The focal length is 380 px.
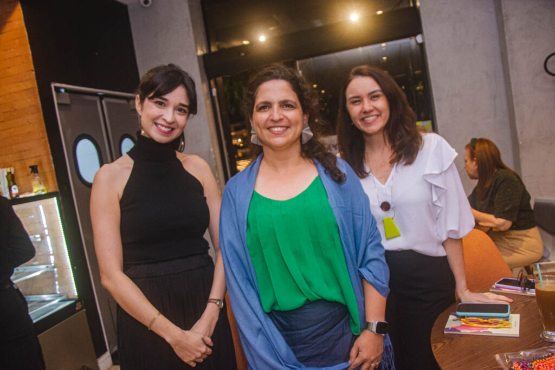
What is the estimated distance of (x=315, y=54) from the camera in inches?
172

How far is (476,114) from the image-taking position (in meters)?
3.98

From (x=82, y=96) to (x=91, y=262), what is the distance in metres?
1.52

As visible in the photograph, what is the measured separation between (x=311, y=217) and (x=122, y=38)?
13.4 feet

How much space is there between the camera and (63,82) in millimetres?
3379

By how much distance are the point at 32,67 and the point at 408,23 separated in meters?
3.60

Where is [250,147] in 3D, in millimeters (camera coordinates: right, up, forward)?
(-115, 162, 1638)

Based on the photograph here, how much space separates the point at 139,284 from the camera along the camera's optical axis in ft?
4.81

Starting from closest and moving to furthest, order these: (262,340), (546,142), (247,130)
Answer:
(262,340) → (247,130) → (546,142)

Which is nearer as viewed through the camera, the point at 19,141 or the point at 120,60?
the point at 19,141

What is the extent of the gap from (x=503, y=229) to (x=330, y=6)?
305 centimetres

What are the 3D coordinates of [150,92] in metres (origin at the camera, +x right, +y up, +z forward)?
(-0.51, 0.37, 1.53)

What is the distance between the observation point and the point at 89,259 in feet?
10.9

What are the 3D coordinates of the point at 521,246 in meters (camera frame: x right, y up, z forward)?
(1.94, -0.49, 3.04)

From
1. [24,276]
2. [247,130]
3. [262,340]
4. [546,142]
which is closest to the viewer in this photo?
[262,340]

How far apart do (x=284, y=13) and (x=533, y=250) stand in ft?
11.8

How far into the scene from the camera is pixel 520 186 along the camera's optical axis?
9.96 ft

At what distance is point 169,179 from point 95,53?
120 inches

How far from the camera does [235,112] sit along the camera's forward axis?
492cm

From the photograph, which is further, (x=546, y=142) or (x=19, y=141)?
(x=546, y=142)

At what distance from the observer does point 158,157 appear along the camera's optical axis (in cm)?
157

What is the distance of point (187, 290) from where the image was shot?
5.03 ft

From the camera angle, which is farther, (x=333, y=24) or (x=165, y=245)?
(x=333, y=24)
